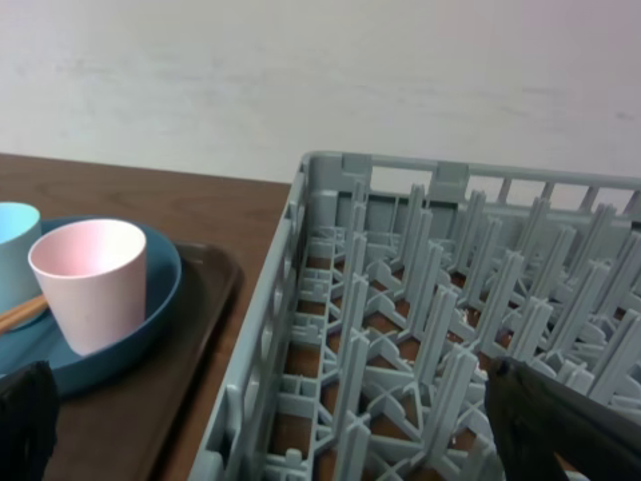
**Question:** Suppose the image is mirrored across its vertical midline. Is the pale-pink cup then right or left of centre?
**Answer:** right

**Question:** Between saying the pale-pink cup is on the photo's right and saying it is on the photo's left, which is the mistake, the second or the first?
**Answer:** the first

